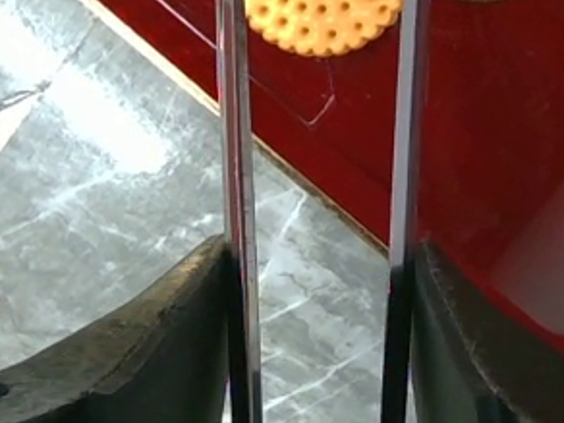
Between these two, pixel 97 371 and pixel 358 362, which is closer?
pixel 97 371

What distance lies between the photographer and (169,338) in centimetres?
9.7

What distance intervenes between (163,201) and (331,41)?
72 millimetres

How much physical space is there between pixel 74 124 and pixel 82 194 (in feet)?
0.068

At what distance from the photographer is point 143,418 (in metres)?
0.085

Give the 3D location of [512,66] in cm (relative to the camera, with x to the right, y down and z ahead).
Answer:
(6.1, -3.8, 19.4)

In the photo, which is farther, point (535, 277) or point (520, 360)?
point (535, 277)

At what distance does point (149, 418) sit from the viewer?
0.287ft

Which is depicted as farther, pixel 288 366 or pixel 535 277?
pixel 288 366

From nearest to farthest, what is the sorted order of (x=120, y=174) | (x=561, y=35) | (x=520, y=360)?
1. (x=520, y=360)
2. (x=561, y=35)
3. (x=120, y=174)

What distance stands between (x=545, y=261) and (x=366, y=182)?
0.179 feet

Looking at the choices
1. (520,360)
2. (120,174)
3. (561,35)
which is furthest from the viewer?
(120,174)

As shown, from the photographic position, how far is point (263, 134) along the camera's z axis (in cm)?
20.7

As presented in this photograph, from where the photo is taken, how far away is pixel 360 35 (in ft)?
0.615

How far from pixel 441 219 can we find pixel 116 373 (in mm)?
139

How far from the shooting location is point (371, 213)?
0.681ft

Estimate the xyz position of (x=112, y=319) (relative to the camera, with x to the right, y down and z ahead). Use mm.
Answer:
(-22, 14, 105)

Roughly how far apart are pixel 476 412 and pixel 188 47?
15.5 cm

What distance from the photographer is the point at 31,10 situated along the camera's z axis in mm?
218

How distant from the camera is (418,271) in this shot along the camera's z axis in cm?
12.3

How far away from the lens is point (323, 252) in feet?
0.726

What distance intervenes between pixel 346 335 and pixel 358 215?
42 mm

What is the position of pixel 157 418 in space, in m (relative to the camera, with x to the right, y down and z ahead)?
(-0.014, 0.024, 0.090)
